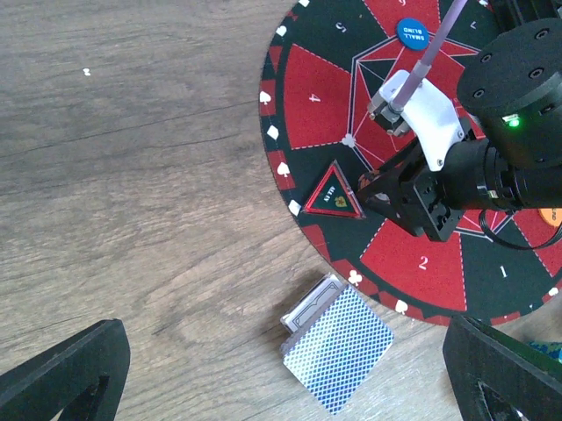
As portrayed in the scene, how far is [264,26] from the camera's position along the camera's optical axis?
399 millimetres

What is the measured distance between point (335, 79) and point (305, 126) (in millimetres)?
79

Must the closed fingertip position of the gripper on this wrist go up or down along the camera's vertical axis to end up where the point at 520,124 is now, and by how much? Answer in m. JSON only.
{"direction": "up", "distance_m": 0.082}

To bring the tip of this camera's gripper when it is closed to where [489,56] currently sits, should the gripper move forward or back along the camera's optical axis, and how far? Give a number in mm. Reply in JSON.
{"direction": "forward", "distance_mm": 96}

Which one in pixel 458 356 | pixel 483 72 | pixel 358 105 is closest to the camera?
pixel 458 356

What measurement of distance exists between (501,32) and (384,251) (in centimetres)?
40.3

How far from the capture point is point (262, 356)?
31.0cm

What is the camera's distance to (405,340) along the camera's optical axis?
352mm

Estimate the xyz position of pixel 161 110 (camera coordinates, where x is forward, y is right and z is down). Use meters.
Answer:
(0.341, -0.123, -0.103)

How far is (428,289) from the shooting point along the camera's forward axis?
371 millimetres

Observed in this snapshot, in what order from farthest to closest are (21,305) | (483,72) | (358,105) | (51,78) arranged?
(358,105), (51,78), (21,305), (483,72)

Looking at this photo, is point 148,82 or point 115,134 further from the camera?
point 148,82

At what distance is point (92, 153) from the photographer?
12.31 inches

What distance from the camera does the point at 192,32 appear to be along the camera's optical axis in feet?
1.220

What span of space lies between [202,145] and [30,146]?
149mm

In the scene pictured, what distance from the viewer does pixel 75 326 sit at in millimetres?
276

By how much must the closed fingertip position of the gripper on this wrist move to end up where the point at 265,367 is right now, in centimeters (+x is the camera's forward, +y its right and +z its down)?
(21.4, -1.8, 10.4)

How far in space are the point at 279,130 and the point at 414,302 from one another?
9.13 inches

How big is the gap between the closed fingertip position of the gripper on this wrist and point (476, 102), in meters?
0.167

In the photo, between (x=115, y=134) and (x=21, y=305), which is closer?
(x=21, y=305)

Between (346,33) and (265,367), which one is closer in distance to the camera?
(265,367)

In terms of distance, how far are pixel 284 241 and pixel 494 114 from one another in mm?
213

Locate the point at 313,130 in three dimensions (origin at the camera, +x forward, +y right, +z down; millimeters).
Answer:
(380, 33, -92)

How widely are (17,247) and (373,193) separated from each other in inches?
12.34

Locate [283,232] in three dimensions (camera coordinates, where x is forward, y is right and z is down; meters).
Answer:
(0.344, -0.001, 0.019)

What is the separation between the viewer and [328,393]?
0.914ft

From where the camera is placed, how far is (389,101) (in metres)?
0.263
